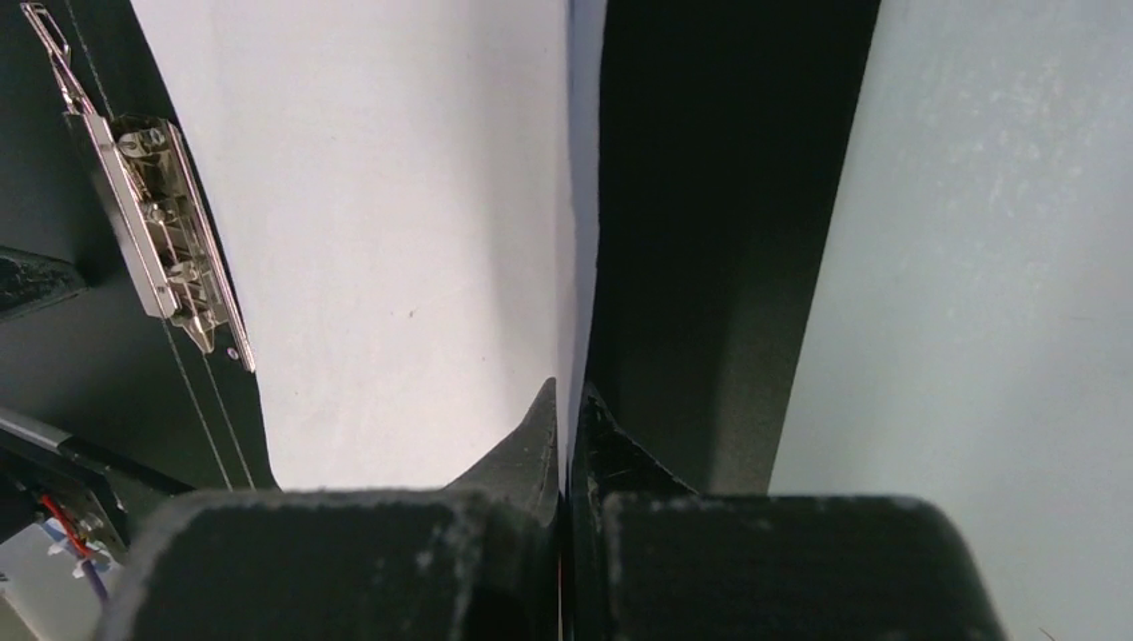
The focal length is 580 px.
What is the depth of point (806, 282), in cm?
13.1
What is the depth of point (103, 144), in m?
0.183
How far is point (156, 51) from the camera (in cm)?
17.3
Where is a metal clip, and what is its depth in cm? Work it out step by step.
Location: (131, 146)
Endpoints: (102, 202), (190, 165)
Span in pixels = sqrt((190 - 102)^2 + (202 - 165)^2) = 95 px
Physical span ≈ 3.2 cm
Distance = focal length * physical span / span in pixels = 580 * 3.2 / 95 = 19.5 cm
